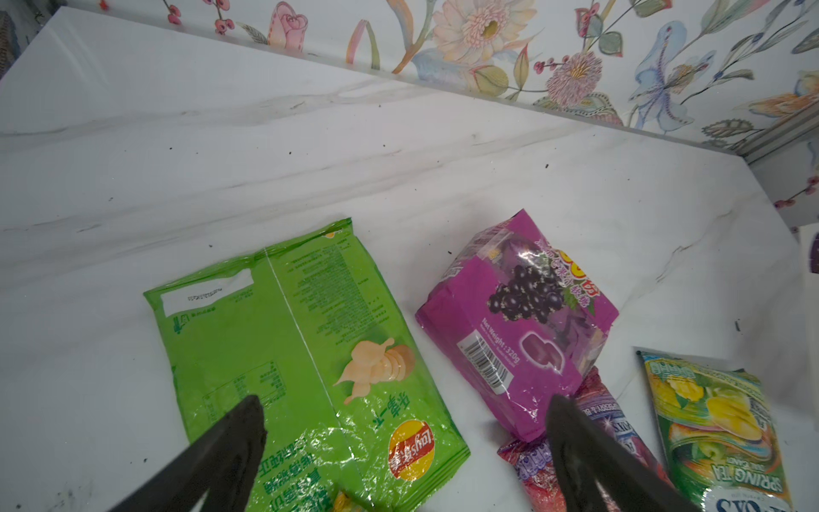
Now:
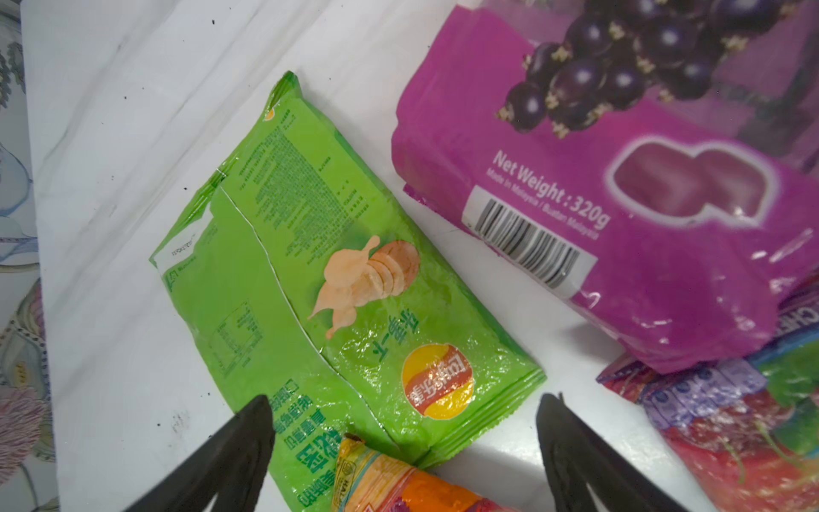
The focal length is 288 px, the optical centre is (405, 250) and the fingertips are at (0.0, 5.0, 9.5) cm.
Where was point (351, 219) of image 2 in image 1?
[375, 322]
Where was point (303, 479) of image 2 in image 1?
out of view
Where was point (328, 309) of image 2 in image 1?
[350, 381]
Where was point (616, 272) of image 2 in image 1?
[519, 383]
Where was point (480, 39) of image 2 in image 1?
[481, 271]
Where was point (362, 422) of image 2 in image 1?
[349, 483]
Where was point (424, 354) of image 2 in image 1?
[408, 427]
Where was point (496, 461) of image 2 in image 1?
out of view
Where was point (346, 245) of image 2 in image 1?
[369, 339]
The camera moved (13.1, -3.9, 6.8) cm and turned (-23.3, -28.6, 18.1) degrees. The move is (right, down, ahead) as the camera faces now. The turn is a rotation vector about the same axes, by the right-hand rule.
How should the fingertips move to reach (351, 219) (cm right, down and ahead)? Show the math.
In image 1: (375, 322)
Lens distortion: small
Without the rotation = (375, 322) rotated by (23.3, 28.6, -18.1) degrees = (531, 185)
Shift in x = 531 - 351 = 180 px
Pixels from centre = 531 - 405 = 126 px
Depth = (focal length · move right - pixels from centre · move ahead) / shift = (288 · 13.1 - 126 · 6.8) / 180 = (3772.8 - 856.8) / 180 = 2916 / 180 = 16.2 cm
Right of the camera ≈ -3.1 cm
Down from the camera ≈ -1.6 cm
Offset = (right, down, depth) - fingertips = (-3.1, -1.6, 16.2) - (0.0, 5.0, 9.5) = (-3.1, -6.6, 6.7) cm
Between the fingers? no
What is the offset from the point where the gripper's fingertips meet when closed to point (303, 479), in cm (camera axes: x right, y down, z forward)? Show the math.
In image 1: out of view, so can't triangulate
Estimated depth ≈ 16.8 cm
Right of the camera ≈ -6.0 cm
Down from the camera ≈ 12.6 cm
Offset = (right, down, depth) - fingertips = (-6.0, 12.6, 16.8) - (0.0, 5.0, 9.5) = (-6.0, 7.6, 7.3) cm
Between the fingers? no
